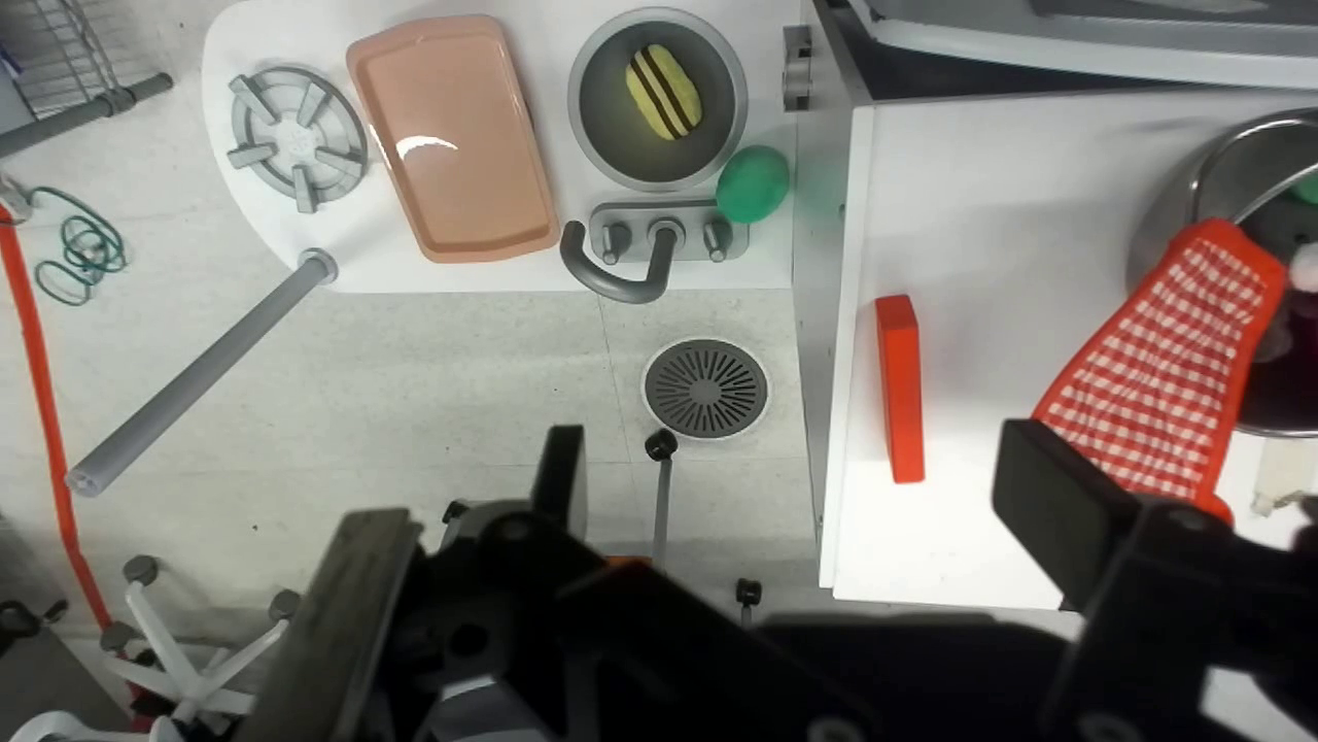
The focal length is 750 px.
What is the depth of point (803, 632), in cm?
9.0
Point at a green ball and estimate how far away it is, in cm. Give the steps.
Pixel: (754, 182)
Opposite edges: (734, 223), (773, 146)
Size in pixels = sqrt((773 - 734)**2 + (223 - 146)**2) = 86 px
Actual size ~ 7.5 cm
Distance = focal length * actual size / size in pixels = 750 * 7.5 / 86 = 65.4 cm
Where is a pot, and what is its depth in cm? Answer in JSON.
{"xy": [1163, 211], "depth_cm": 30.6}
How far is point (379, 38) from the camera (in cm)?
65.5
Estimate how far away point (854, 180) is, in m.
0.321
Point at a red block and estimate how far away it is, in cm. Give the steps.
Pixel: (901, 391)
Opposite edges: (894, 295), (910, 483)
Size in pixels = sqrt((910 - 894)**2 + (483 - 295)**2) = 189 px
Actual size ~ 9.3 cm
Distance = focal length * actual size / size in pixels = 750 * 9.3 / 189 = 36.9 cm
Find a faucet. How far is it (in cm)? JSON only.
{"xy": [629, 290], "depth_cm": 61.5}
